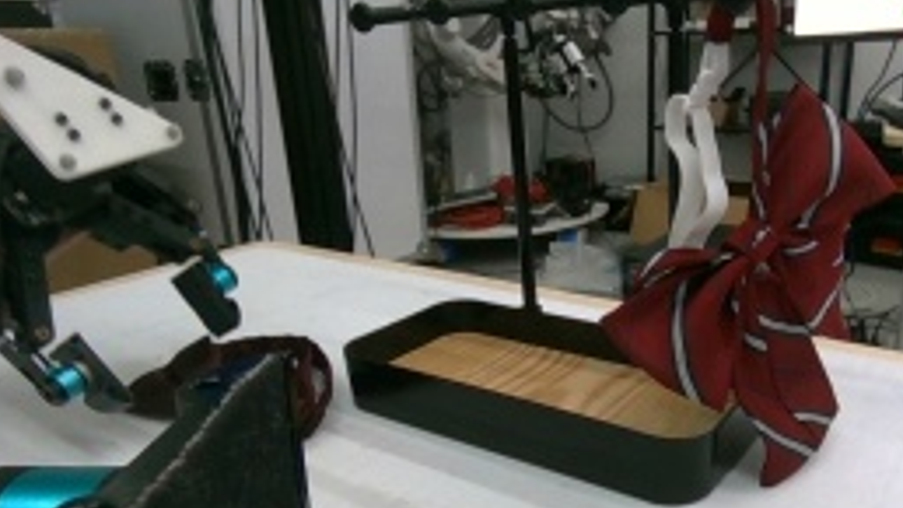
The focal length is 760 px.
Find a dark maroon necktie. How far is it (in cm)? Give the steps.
Pixel: (722, 317)
Opposite edges: (699, 399), (873, 157)
Apparent size = sqrt((873 - 699)^2 + (399 - 157)^2) = 298 px
True size: about 11.8 cm
Depth = focal length * true size / apparent size = 760 * 11.8 / 298 = 30.1 cm
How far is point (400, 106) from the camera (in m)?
2.501
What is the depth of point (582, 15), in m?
2.996
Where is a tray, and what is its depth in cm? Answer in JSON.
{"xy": [467, 394], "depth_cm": 33.8}
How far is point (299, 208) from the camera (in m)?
1.513
